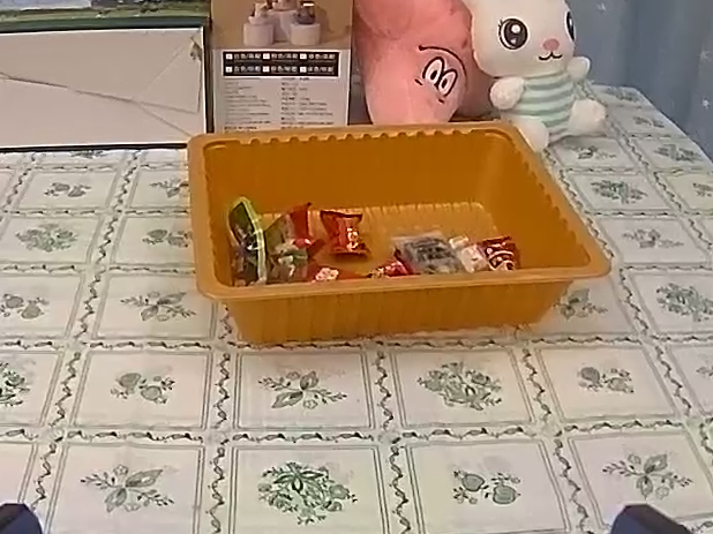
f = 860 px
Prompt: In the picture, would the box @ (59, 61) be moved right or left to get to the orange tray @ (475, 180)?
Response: right

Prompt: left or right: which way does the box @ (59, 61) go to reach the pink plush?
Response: right

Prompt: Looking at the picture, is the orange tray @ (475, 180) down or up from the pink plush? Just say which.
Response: down

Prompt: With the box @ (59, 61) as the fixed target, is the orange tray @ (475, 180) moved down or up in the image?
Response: up

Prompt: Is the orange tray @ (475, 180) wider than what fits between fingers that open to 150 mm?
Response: yes

